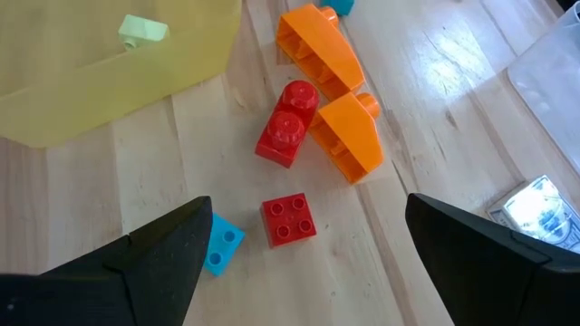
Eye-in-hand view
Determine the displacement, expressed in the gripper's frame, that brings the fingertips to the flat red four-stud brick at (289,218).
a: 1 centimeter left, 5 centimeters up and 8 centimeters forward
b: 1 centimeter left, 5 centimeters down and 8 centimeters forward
b
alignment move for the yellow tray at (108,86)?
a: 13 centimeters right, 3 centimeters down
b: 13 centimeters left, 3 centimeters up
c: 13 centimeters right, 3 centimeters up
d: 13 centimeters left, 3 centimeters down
b
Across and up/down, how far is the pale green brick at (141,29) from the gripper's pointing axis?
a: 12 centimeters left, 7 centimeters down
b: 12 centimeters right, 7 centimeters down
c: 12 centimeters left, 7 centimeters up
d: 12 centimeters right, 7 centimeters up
c
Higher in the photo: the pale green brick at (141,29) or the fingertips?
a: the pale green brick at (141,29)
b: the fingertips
a
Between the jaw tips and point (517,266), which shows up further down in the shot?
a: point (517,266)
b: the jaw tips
a
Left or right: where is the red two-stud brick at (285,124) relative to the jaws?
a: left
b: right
a
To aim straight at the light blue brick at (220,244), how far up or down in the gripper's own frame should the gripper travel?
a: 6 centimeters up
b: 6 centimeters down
b
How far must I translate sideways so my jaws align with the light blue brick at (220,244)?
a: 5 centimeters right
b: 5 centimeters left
b
